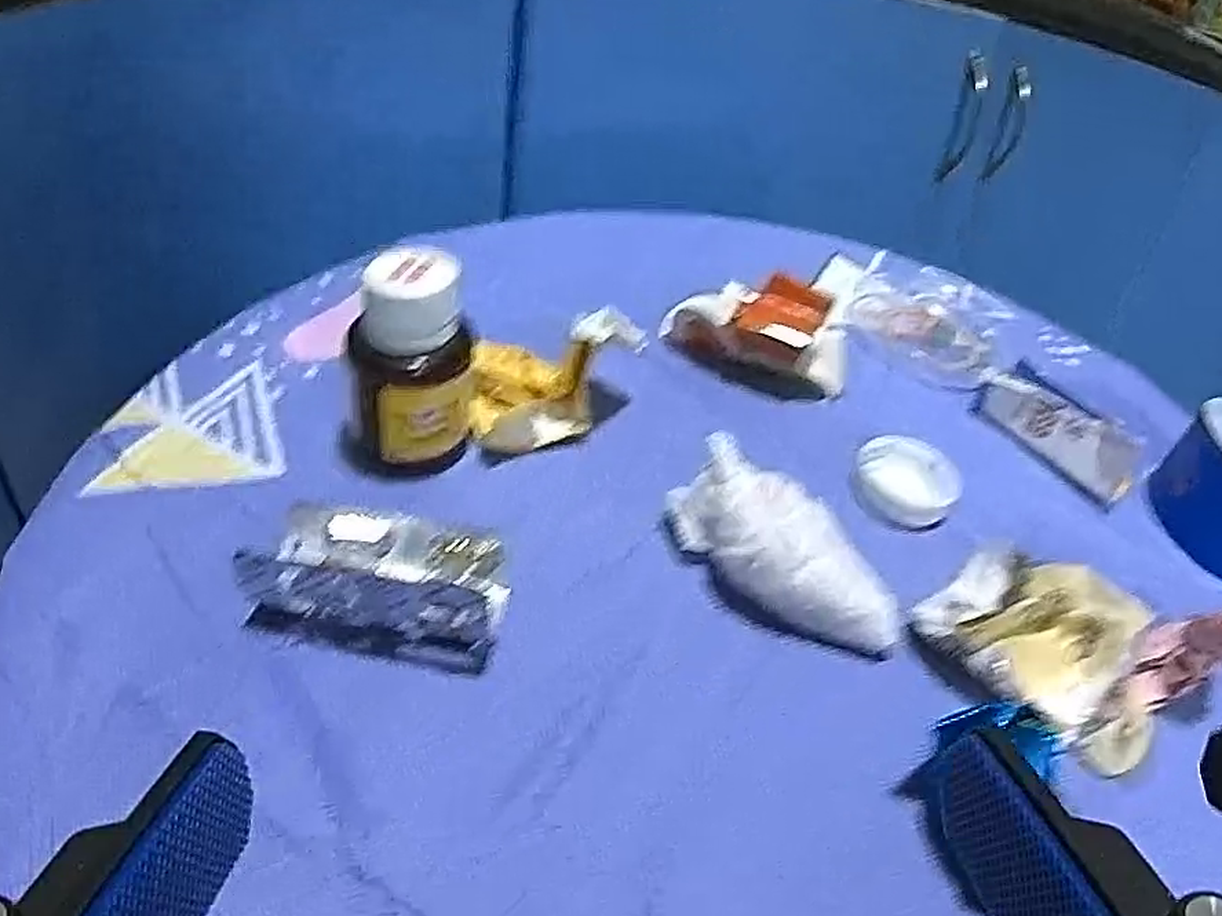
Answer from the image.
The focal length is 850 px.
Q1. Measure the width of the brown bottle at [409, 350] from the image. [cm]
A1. Roughly 4.0 cm.

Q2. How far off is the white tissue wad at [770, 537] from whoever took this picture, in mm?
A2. Roughly 253 mm.

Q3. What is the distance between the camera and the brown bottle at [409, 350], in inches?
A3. Roughly 10.3 in.

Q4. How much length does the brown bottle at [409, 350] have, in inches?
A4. Roughly 2.9 in.

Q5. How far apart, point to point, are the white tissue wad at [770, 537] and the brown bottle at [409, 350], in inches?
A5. Roughly 5.0 in.

